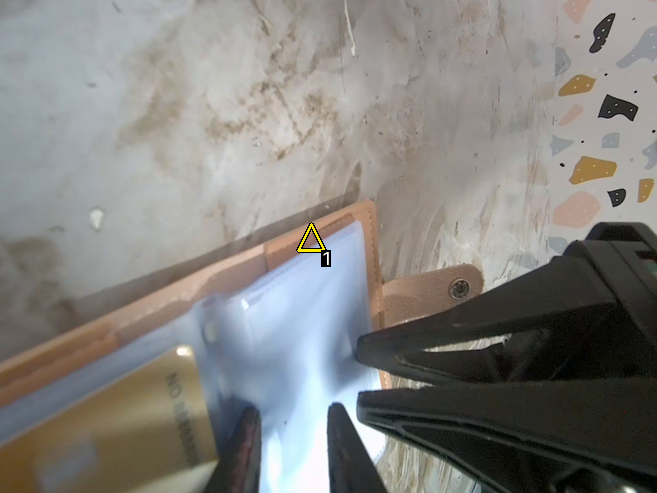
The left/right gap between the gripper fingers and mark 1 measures 6 mm right.
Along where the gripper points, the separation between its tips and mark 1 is 38 mm.
